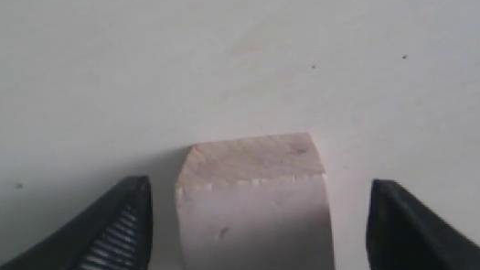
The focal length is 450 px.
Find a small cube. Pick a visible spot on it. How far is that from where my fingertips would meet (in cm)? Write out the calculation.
Where the fingertips would meet: at (266, 211), depth ≈ 12.0 cm
Small cube: at (253, 207), depth ≈ 11.2 cm
Forward = object depth - fingertip depth = 11.2 - 12.0 = -0.8 cm
Right of the fingertips ≈ -0.3 cm
Down from the fingertips ≈ -0.3 cm
Distance = √(forward² + right² + down²) = √((-0.8)² + (-0.3)² + (-0.3)²) = 0.9 cm
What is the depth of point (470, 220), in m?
0.155
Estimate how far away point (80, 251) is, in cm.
8.0
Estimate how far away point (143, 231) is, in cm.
11.0
